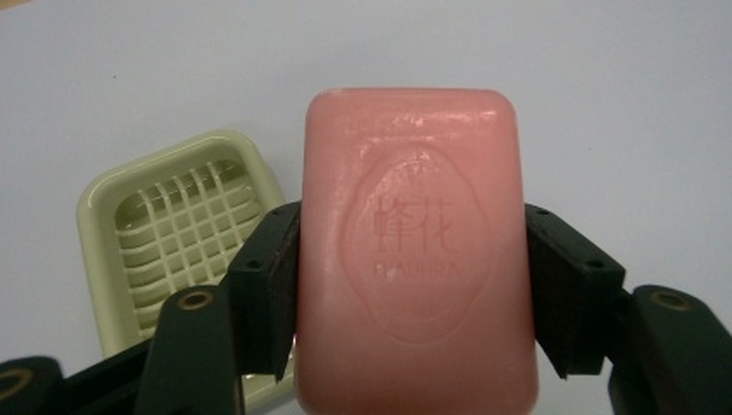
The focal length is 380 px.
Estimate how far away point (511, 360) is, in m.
0.074
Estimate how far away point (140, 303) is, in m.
0.166
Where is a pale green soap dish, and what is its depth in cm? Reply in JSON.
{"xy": [171, 211], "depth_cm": 18.5}
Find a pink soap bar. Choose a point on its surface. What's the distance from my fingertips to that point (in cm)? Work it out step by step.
Where the fingertips would meet: at (398, 232), depth ≈ 11.4 cm
Pink soap bar: at (415, 325), depth ≈ 7.4 cm
Forward = object depth - fingertip depth = 7.4 - 11.4 = -4.0 cm
Right of the fingertips ≈ 0.0 cm
Down from the fingertips ≈ 1.6 cm
Straight-line distance = sqrt(forward^2 + right^2 + down^2) = sqrt((-4.0)^2 + 0.0^2 + 1.6^2) = 4.3 cm
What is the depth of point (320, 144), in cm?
8.1
